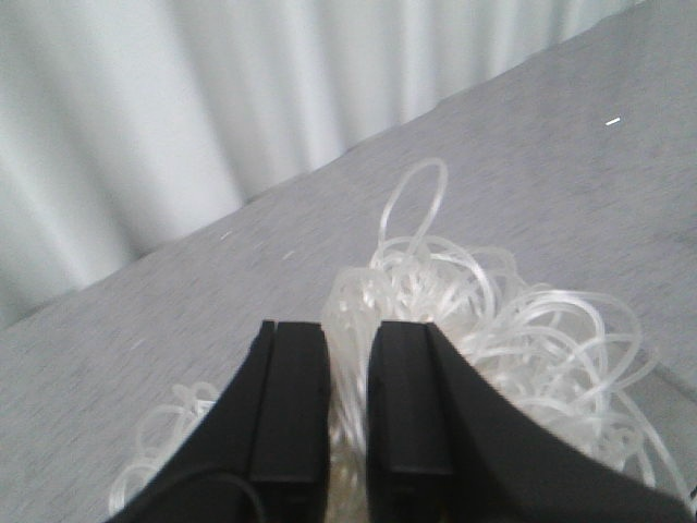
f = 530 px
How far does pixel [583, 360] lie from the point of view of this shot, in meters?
0.219 meters or so.
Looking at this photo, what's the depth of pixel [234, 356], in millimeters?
It's 433 millimeters away.
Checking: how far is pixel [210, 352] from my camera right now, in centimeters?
Depth: 44.1 centimeters.
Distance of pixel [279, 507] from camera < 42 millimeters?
no
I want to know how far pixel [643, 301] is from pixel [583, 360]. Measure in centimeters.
About 23.2 centimeters.
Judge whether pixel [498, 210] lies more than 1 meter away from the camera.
no
